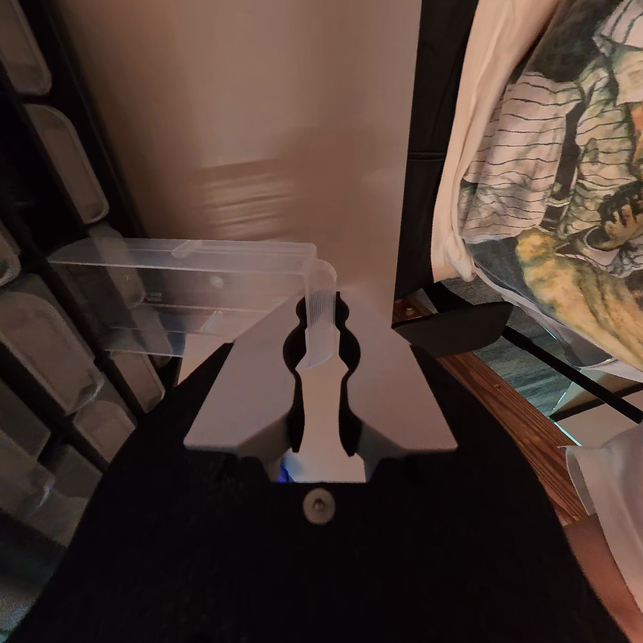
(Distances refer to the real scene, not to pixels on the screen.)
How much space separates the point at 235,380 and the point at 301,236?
20.4 cm

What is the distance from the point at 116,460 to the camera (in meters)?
0.062

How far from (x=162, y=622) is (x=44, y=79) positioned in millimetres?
219

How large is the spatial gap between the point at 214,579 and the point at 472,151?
380 millimetres

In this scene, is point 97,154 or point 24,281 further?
point 97,154

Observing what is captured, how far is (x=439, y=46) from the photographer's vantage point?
0.242 meters

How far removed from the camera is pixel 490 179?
0.281 m

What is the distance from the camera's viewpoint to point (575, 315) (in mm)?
278

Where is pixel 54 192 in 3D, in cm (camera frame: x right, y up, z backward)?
(-14.1, 6.8, -14.2)

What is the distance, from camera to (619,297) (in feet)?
0.805

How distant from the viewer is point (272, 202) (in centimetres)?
23.5

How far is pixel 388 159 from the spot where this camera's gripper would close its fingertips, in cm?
16.9

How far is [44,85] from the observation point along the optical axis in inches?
5.24

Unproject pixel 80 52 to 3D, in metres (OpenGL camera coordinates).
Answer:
(-0.144, 0.161, -0.161)

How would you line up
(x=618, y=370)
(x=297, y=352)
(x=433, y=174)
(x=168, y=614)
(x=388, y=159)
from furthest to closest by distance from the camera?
(x=618, y=370), (x=433, y=174), (x=388, y=159), (x=297, y=352), (x=168, y=614)

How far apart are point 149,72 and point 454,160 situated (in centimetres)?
29.3

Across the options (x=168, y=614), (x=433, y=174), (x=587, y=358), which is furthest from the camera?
(x=587, y=358)

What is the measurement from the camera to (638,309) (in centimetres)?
23.6

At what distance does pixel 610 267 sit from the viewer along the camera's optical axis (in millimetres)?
243

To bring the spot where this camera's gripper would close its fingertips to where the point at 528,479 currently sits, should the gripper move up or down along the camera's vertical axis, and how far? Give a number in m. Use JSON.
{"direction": "down", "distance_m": 0.048}

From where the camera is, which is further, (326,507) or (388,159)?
(388,159)

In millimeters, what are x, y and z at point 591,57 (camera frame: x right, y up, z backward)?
(191, 187, -191)

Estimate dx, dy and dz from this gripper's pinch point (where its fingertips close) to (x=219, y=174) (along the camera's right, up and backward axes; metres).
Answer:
(-0.081, 0.102, -0.061)

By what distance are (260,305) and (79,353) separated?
8.8 cm

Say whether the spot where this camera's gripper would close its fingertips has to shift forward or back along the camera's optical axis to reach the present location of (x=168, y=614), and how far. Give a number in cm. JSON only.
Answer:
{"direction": "back", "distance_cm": 11.4}

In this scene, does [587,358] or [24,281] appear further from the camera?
[587,358]

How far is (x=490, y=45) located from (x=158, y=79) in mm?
286
